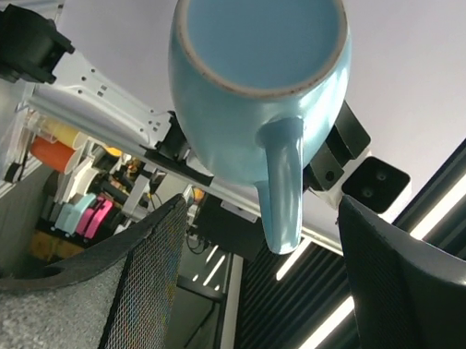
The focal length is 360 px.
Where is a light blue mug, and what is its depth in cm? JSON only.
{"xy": [261, 36], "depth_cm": 11.8}
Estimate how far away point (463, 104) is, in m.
0.807
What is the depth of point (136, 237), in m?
0.095
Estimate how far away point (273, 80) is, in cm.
11.4
